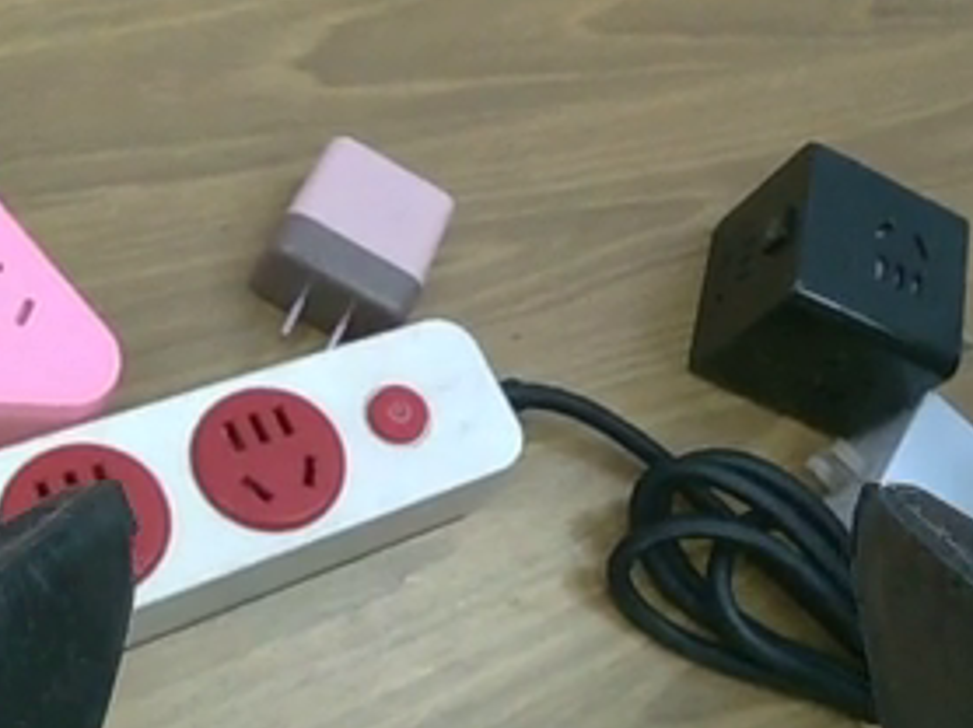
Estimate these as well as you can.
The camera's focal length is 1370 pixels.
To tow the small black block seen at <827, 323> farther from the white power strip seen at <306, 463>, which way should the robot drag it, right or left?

right

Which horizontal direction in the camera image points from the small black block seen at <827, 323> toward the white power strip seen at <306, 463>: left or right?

left

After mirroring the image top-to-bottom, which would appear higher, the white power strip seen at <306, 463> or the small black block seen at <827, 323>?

the white power strip

